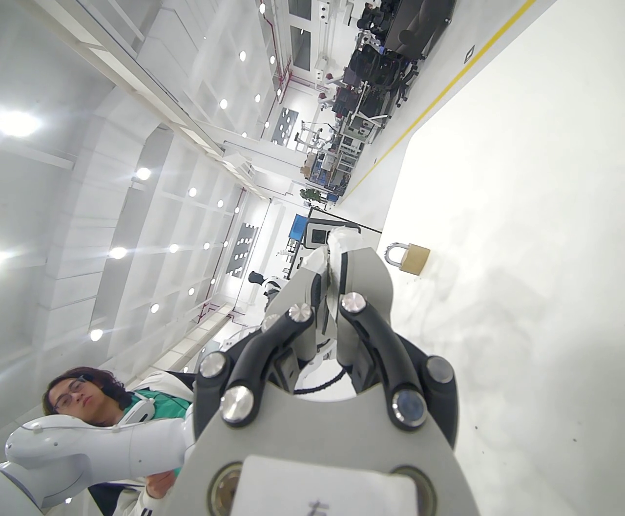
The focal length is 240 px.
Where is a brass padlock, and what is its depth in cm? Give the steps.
Pixel: (415, 257)
Opposite edges: (401, 270), (409, 244)
Apparent size = sqrt((409 - 401)^2 + (270 - 244)^2) = 27 px
Actual size: about 4.1 cm
Distance from the camera = focal length * actual size / apparent size = 240 * 4.1 / 27 = 36.4 cm
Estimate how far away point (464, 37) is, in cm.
218.1
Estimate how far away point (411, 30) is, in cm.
302.1
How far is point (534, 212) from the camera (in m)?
0.20
